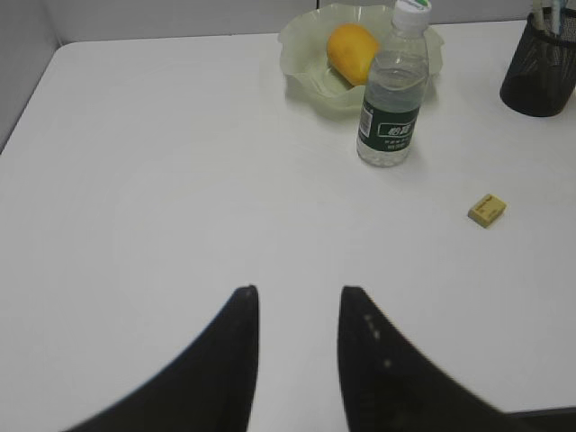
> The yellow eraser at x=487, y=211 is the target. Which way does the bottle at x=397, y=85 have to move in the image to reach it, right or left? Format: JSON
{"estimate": "right"}
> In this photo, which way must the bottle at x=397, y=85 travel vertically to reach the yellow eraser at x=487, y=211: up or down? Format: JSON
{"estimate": "down"}
